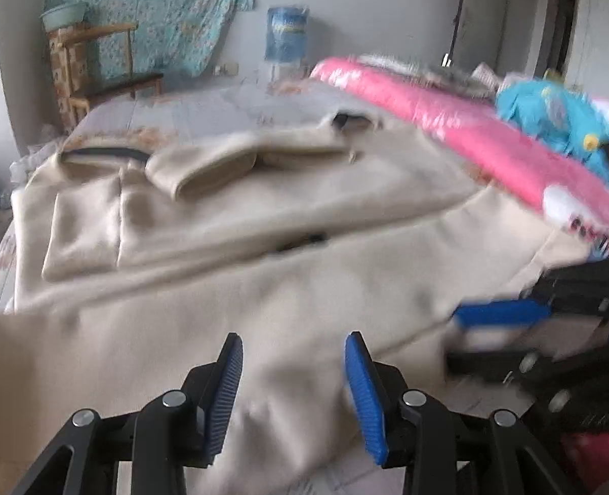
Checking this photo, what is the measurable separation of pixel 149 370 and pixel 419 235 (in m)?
0.206

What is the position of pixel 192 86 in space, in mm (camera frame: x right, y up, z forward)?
(-712, 1052, 1725)

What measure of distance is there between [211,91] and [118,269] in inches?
22.58

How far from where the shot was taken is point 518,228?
25.6cm

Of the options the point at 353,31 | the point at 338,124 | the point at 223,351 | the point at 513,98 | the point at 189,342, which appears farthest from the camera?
the point at 353,31

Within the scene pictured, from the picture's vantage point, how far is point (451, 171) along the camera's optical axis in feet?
1.033

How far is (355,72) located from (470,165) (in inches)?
20.23

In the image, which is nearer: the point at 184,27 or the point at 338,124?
the point at 338,124

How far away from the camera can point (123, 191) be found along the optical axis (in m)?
0.227

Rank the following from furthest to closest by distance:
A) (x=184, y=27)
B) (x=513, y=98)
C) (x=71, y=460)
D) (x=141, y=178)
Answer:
(x=184, y=27) → (x=513, y=98) → (x=141, y=178) → (x=71, y=460)

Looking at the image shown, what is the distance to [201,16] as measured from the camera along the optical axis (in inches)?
57.34

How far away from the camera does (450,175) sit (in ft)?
1.008

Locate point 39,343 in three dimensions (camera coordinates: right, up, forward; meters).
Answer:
(-0.153, -0.053, 0.124)

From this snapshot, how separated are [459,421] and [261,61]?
2190 millimetres

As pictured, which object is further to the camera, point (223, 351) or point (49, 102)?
point (49, 102)

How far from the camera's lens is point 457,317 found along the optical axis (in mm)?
169

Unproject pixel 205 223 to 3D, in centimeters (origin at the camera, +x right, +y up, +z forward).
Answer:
(-7.1, 1.8, 21.6)

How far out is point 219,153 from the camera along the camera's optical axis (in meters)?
0.253

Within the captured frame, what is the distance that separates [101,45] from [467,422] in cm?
217.5

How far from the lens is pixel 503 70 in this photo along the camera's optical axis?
228.8cm

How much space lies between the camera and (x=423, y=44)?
204.1cm

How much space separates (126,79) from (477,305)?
1.585 meters

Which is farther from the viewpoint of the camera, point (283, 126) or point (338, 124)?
point (283, 126)
